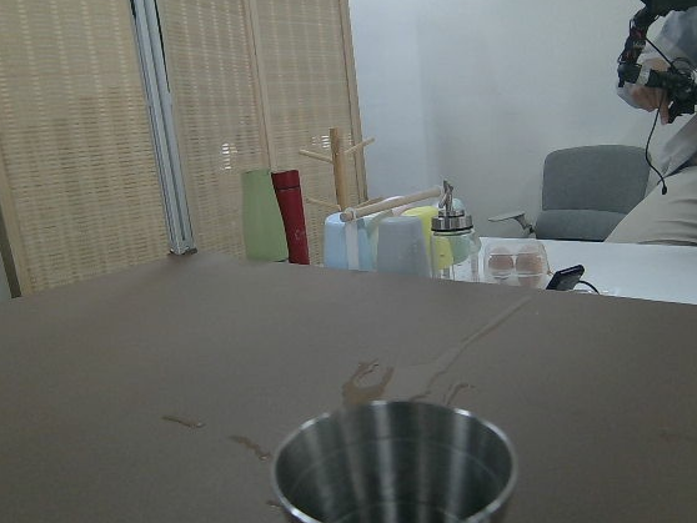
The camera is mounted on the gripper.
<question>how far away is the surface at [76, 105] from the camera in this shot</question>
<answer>52.0 in</answer>
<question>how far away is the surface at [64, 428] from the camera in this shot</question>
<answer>15.7 in</answer>
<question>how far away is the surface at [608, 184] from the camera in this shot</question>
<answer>84.5 in</answer>
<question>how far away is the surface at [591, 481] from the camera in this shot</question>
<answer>11.0 in</answer>
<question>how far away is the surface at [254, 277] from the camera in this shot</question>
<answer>30.7 in</answer>
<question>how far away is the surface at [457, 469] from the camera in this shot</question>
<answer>8.4 in</answer>
